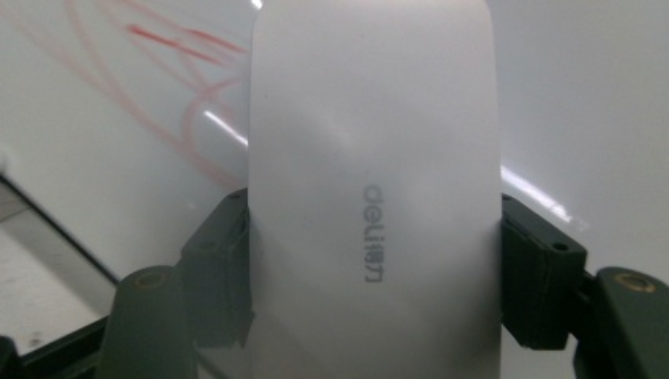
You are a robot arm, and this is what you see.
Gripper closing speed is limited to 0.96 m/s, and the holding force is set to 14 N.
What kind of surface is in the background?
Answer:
A glossy white surface
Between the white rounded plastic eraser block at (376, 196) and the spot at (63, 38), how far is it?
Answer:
12.9 cm
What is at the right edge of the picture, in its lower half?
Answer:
A dark gripper finger
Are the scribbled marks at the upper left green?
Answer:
No, the scribbled marks at the upper left are red.
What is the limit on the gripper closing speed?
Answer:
The gripper closing speed is limited to 0.96 m/s.
